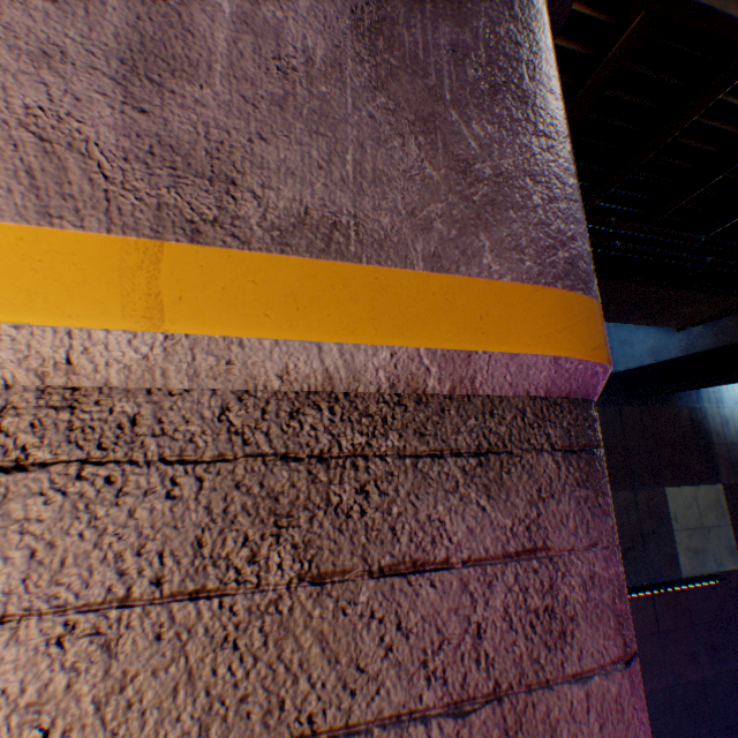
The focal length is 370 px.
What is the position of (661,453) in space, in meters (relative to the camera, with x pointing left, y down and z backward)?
(-11.07, 3.21, -13.98)

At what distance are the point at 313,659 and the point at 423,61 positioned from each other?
245 centimetres

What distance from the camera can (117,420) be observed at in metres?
1.12

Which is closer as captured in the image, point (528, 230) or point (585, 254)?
point (528, 230)

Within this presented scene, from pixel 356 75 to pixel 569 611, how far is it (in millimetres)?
2340

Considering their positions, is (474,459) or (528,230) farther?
(528,230)

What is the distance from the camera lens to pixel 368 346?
134cm

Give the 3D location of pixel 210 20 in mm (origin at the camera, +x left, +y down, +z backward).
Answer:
(631, -1388, -1469)

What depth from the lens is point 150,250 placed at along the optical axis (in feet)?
3.95

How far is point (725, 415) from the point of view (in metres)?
15.4

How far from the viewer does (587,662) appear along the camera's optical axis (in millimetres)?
1354

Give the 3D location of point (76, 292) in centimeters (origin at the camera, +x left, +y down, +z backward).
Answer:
(88, -23, -112)

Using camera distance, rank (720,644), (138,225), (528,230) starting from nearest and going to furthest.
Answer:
(138,225)
(528,230)
(720,644)

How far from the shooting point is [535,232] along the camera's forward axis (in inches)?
66.6

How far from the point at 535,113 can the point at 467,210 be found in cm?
81

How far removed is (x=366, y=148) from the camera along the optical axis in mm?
1534

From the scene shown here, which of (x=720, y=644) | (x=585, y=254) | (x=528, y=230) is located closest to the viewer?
(x=528, y=230)

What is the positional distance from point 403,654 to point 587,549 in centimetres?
84

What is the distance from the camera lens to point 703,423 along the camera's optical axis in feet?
49.0

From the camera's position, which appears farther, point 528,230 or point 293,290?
point 528,230

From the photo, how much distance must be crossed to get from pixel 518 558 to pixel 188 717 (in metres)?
1.13

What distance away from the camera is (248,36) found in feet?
4.92

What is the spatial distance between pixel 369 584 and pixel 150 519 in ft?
2.32
